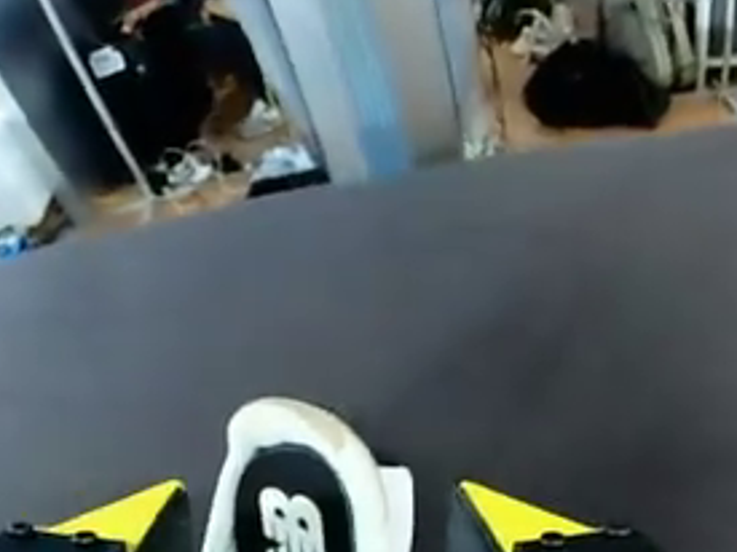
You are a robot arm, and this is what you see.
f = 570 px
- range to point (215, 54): 2.318 m
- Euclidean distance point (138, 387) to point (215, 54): 2.223 m
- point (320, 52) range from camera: 0.749 m
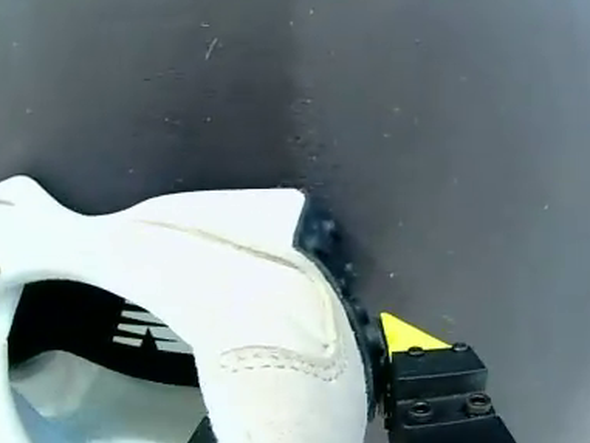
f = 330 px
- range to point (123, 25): 0.131 m
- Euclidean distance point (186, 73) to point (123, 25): 0.052 m
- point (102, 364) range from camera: 0.105 m
